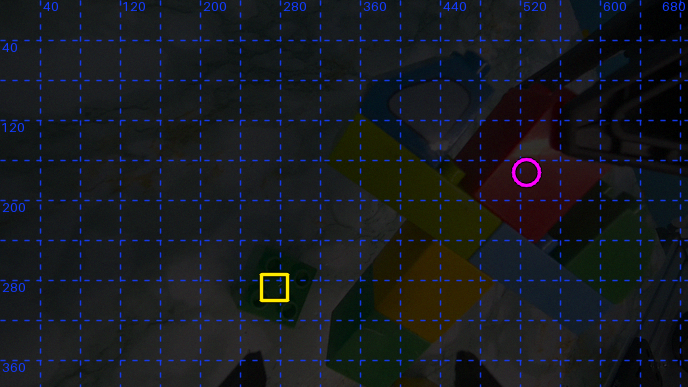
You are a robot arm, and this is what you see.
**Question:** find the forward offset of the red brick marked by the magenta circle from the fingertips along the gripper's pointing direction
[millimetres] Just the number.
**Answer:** 34

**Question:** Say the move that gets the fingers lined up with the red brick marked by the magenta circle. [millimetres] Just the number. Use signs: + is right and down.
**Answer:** [+60, -49]

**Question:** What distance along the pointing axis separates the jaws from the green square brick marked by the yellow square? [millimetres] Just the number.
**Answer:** 56

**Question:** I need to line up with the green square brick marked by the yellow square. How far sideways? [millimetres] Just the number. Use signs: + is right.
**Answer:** -41

